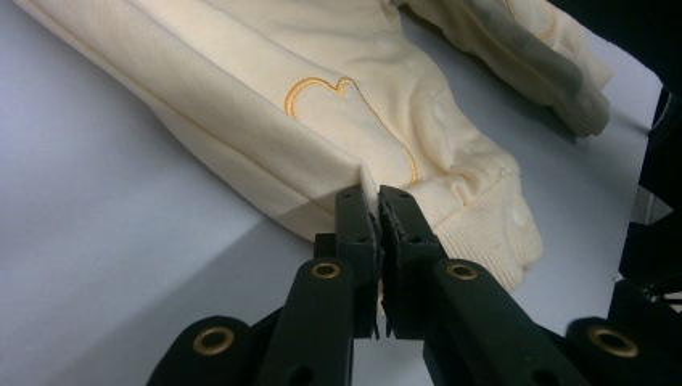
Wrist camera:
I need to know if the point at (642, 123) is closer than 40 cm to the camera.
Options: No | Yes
Yes
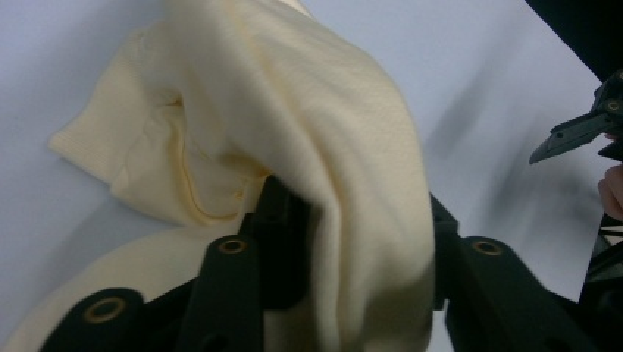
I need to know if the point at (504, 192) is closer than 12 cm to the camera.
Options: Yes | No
No
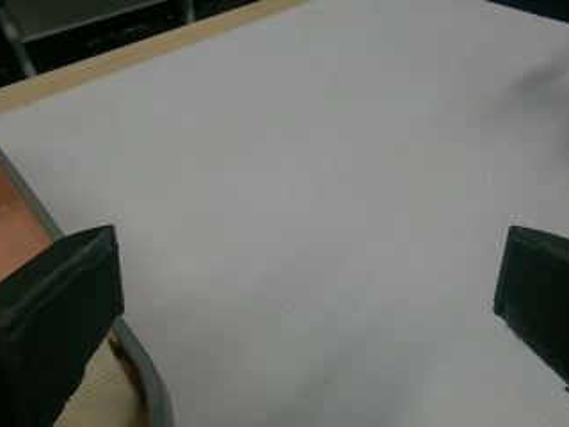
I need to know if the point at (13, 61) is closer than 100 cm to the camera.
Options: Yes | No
No
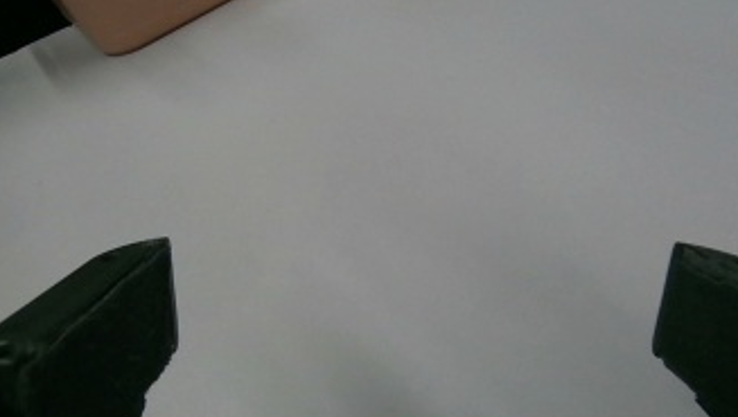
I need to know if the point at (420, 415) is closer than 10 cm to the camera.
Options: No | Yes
No
